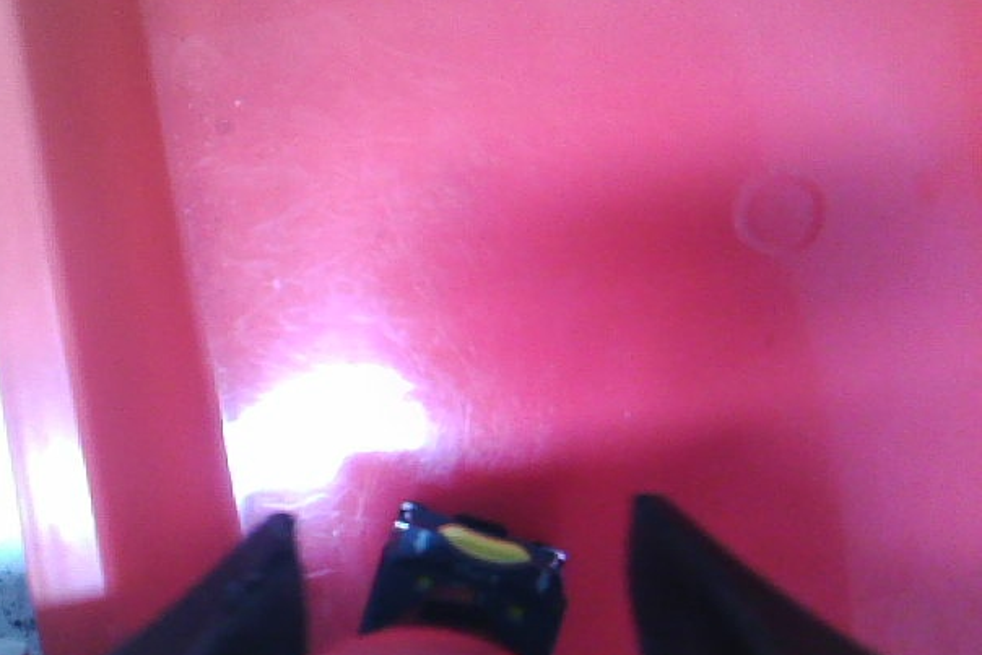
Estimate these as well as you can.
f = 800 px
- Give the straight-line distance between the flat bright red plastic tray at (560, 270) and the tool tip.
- 2.5 in
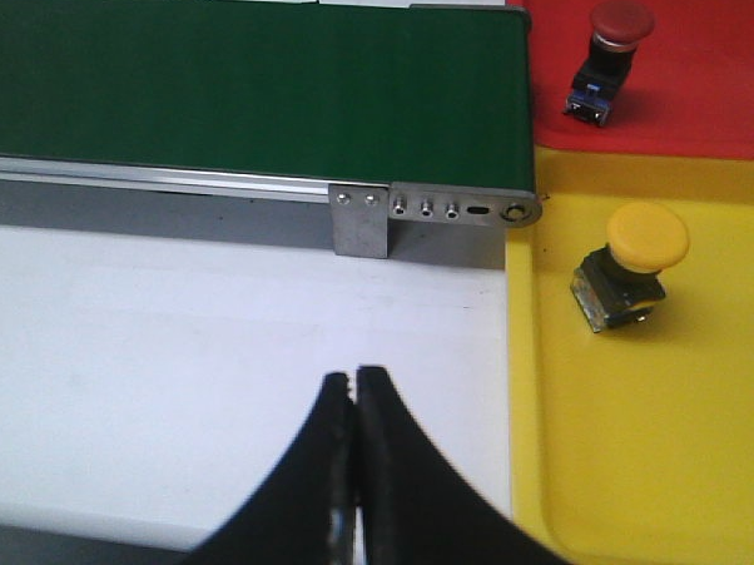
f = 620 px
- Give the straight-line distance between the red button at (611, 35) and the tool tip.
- 13.6 in
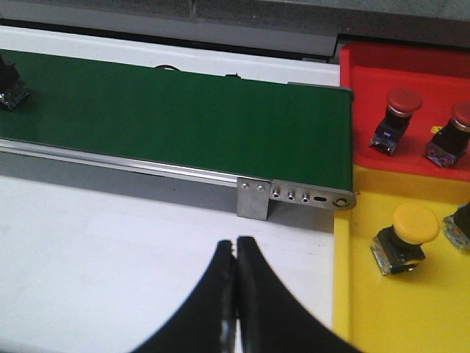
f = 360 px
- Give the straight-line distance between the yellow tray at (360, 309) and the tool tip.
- 10.4 in
